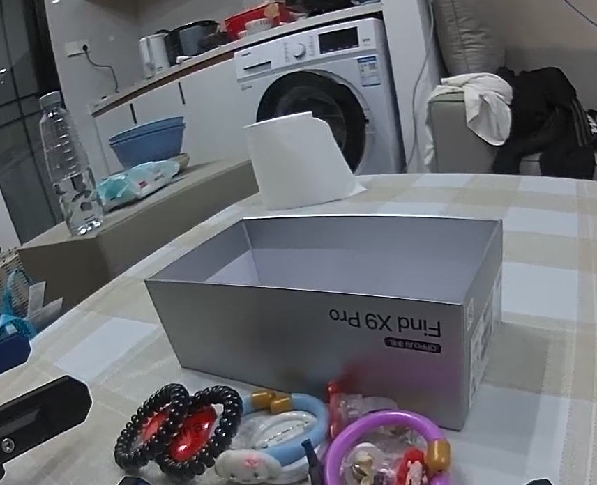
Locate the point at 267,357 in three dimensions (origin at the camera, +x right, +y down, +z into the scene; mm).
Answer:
(-16, 57, 210)

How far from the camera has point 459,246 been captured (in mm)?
234

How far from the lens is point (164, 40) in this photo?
1.922 meters

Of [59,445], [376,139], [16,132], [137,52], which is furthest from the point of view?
[137,52]

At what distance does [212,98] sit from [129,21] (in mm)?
1267

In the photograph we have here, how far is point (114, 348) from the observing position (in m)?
0.311

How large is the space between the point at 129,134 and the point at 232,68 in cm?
105.9

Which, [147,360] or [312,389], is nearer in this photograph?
[312,389]

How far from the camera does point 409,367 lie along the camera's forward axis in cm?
16.5

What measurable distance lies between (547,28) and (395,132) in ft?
2.713

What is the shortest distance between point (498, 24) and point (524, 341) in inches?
68.08

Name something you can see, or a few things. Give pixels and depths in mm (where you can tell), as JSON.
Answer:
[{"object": "light blue ring bracelet", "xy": [289, 438]}, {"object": "white paper roll", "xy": [303, 159], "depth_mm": 550}, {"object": "open grey phone box", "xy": [327, 327], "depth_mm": 180}, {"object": "purple ring bracelet", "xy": [386, 473]}]

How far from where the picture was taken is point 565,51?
1328mm

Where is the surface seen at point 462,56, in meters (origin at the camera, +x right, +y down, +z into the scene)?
(0.531, -0.680, 1.329)

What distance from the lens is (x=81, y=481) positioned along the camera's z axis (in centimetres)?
18.0

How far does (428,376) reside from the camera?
0.531 feet

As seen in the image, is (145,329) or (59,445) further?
(145,329)

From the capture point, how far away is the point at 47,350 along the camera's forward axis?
0.342 meters
